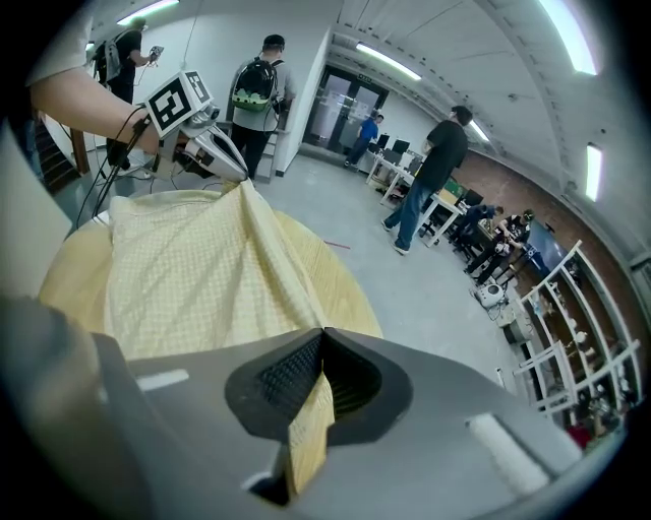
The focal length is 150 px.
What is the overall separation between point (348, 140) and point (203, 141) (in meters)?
5.127

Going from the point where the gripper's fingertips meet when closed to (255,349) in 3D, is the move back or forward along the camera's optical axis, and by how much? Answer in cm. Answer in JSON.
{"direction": "back", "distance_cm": 3.5}

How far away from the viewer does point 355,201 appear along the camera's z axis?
8.419 ft

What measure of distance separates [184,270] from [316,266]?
0.608ft

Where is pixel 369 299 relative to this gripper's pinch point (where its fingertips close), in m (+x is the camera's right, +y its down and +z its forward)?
(0.364, 0.314, 1.088)

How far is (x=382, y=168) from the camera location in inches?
132.99

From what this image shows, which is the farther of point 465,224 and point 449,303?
point 465,224

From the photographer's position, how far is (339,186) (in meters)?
2.883

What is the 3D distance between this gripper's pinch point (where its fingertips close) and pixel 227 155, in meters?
0.267

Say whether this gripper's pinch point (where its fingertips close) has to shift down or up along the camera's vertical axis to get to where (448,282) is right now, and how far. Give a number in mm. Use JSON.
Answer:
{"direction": "down", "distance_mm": 348}

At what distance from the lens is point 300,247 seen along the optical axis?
0.848 ft

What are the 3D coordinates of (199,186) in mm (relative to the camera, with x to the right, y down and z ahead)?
(-1558, -840, 1494)

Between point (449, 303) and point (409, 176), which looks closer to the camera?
point (449, 303)

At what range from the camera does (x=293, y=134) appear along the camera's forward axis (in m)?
2.132

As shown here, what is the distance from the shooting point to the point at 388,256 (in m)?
1.714

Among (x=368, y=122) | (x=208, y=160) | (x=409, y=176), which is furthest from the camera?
(x=368, y=122)

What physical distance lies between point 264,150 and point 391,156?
2500mm

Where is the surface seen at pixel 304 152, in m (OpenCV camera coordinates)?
(-0.607, -2.919, 3.933)

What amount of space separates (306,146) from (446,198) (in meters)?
4.049

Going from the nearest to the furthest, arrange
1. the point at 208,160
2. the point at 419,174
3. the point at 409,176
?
1. the point at 208,160
2. the point at 419,174
3. the point at 409,176

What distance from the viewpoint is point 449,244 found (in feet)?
9.468

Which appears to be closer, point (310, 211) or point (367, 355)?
point (367, 355)

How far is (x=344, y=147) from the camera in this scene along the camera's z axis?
13.604 ft

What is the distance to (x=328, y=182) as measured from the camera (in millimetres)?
2848

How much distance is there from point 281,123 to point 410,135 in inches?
164.28

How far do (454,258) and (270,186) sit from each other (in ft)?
11.322

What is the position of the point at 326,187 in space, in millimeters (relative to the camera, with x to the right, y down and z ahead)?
(4, -1193, 2612)
